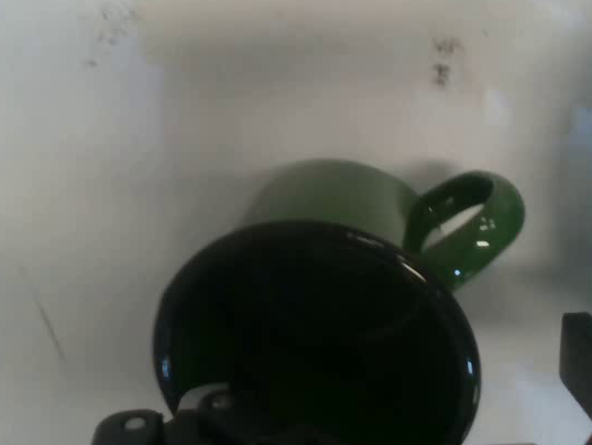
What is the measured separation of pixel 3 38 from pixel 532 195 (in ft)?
0.63

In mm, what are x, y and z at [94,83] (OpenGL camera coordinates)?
(-72, 49, -237)

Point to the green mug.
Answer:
[320,330]

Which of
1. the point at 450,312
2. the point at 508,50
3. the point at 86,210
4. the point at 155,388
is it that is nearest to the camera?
the point at 450,312

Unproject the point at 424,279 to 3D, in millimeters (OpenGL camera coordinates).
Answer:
(33, -15, -172)

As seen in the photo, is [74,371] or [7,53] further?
[74,371]

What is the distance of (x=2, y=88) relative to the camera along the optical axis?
0.24m

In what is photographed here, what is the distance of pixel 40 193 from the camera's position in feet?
0.85

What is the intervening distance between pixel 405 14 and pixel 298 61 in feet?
0.12

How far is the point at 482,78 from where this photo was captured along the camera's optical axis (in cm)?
21.5

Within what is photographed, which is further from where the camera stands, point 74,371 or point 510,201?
point 74,371

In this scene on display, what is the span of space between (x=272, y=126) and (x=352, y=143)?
0.03 m

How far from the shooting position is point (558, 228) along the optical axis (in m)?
0.23

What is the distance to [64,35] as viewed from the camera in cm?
23.2

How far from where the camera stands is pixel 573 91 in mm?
212

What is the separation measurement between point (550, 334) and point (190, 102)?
15.4cm

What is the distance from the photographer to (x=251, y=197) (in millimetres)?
244

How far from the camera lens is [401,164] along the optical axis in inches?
9.07
